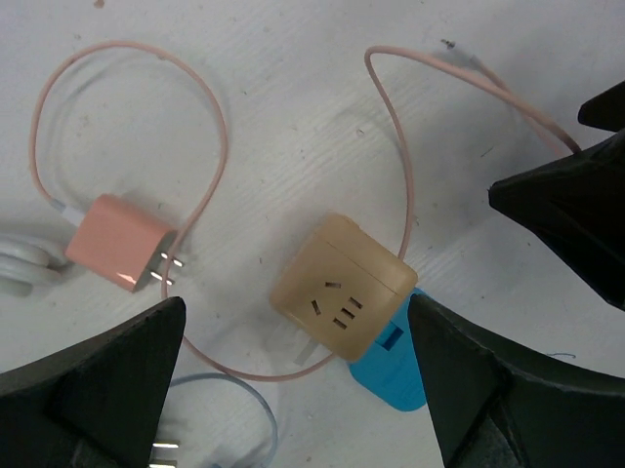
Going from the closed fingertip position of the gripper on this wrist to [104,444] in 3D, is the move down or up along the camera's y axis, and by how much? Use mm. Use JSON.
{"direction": "down", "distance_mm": 24}

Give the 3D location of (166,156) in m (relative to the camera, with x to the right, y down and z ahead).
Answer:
(-0.093, -0.049, 0.231)

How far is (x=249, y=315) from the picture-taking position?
0.239 m

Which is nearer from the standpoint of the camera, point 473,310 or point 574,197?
point 574,197

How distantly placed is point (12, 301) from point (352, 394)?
0.219 m

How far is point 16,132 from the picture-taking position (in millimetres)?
225

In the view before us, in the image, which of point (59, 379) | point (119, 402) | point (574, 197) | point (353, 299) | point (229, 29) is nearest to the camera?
point (59, 379)

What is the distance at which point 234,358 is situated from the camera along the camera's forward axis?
240 mm

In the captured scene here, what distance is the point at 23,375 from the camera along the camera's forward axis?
0.250 ft

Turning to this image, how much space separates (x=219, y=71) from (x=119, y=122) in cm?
6.8

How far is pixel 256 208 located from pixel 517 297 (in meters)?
0.179

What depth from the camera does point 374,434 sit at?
24.8 centimetres

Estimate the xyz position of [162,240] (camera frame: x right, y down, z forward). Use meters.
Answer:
(-0.087, 0.002, 0.212)

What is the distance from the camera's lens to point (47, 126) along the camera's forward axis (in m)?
0.226

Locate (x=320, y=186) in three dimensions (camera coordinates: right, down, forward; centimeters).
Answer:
(0.1, -3.1, 23.8)

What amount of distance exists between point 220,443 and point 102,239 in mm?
147

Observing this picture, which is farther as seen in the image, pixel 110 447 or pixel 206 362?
pixel 206 362

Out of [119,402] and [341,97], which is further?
[341,97]

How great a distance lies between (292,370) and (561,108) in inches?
9.54

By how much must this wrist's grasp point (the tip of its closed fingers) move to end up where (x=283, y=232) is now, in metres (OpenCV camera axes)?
(-0.014, -0.027, 0.090)

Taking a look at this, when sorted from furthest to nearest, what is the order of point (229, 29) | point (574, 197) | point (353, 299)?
1. point (229, 29)
2. point (353, 299)
3. point (574, 197)

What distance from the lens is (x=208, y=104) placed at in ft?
0.758

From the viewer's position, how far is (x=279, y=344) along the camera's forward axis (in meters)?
0.242

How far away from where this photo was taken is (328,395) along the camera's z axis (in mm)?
245

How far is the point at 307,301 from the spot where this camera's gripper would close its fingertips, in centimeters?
3.7

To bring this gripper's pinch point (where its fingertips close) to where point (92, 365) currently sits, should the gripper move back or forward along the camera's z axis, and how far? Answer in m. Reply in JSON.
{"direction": "back", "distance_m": 0.064}

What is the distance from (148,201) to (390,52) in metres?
0.176
